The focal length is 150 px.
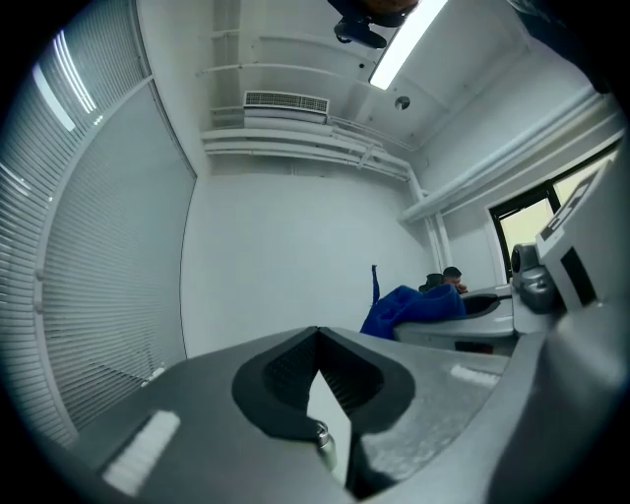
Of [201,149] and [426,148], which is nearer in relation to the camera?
[201,149]

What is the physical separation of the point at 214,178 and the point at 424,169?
3.216 metres

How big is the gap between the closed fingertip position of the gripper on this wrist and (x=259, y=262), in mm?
1420

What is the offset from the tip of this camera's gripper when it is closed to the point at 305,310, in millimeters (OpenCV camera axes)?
(-124, 536, 1348)

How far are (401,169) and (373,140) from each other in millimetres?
766

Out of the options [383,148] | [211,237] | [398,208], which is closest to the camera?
[211,237]

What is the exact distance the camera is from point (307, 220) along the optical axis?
1.717m

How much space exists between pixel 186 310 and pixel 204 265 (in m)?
0.434

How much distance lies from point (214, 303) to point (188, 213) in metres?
0.932

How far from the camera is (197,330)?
100.5 centimetres

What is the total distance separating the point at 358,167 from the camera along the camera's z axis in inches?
79.57

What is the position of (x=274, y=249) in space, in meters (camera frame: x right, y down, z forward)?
(-0.441, -0.035, 1.497)

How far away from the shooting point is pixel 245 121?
4.090 feet

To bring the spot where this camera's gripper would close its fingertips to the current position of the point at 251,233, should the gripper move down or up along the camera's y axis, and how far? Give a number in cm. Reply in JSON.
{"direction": "up", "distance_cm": 25.0}

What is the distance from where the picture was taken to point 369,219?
2.029 m

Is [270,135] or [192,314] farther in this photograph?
[270,135]

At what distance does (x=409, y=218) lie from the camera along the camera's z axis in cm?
221.0

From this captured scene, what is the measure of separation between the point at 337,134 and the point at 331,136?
0.090 metres

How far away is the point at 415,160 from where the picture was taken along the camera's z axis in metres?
2.228

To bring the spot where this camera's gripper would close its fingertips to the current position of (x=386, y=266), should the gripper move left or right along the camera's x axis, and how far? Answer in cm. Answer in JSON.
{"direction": "right", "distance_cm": 93.5}

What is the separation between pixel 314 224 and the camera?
173.0cm

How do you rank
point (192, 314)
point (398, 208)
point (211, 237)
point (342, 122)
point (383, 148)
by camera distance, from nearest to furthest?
point (192, 314), point (211, 237), point (342, 122), point (383, 148), point (398, 208)

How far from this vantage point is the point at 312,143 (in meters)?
1.712

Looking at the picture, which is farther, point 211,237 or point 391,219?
point 391,219

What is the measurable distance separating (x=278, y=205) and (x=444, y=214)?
8.095 ft

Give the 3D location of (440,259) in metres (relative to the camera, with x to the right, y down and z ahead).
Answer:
(1.892, 0.099, 1.901)

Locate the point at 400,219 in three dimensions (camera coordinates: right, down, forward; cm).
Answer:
(135.9, -55.6, 222.4)
